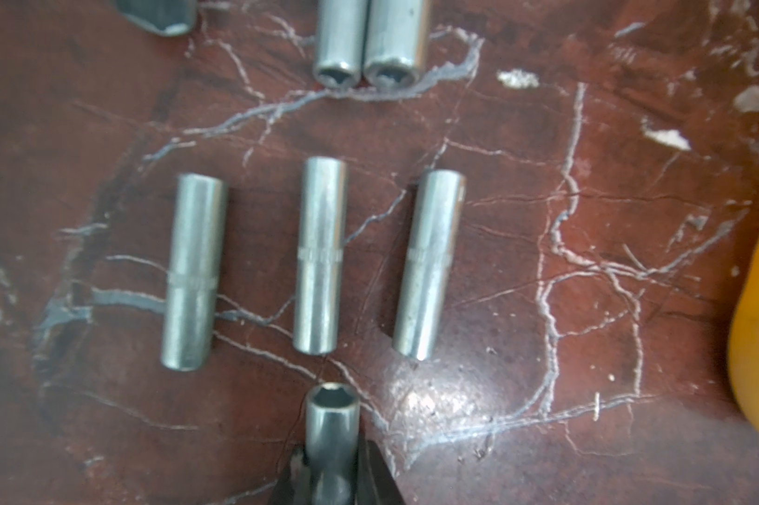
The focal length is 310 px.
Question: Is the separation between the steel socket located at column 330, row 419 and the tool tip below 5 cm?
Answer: yep

